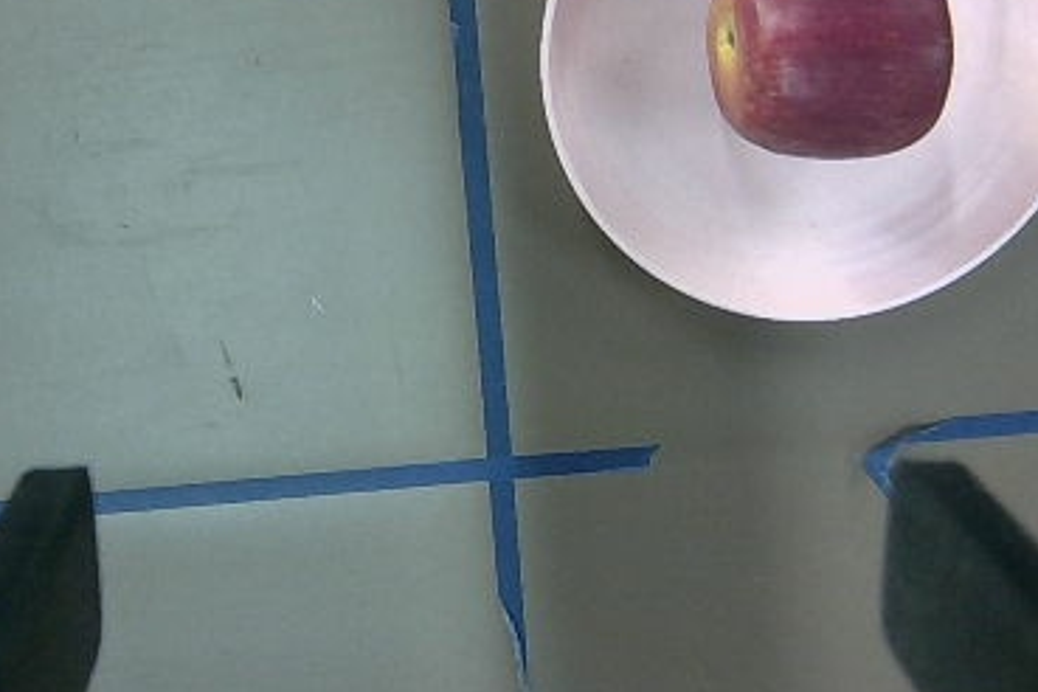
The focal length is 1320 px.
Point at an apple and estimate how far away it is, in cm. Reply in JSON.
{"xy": [834, 43], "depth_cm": 40.7}
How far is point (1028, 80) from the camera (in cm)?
47.4
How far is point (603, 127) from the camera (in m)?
0.480
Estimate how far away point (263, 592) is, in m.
0.540
